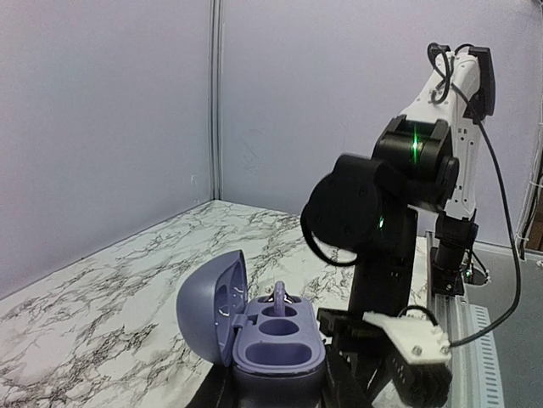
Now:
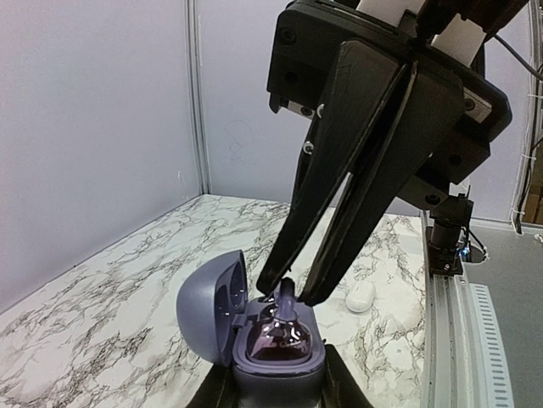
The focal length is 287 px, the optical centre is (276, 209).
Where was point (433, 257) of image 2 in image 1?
[436, 277]
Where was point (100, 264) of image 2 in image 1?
[108, 259]
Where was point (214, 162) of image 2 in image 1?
[227, 169]
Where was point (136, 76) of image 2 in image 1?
[158, 78]
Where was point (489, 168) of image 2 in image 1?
[497, 193]
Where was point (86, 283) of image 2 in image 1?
[93, 275]
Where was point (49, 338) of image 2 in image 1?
[53, 325]
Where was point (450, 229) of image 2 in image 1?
[454, 251]
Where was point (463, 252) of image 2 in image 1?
[466, 273]
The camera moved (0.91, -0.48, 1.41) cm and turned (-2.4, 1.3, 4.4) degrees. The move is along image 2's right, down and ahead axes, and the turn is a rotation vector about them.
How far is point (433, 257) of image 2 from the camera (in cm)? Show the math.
Match in image 1: (436, 277)
Lens distortion: too large to triangulate
Depth by eye ≈ 50.4 cm
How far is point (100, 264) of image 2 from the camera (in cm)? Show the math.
Match in image 1: (108, 259)
Lens distortion: too large to triangulate
Depth by eye ≈ 55.7 cm
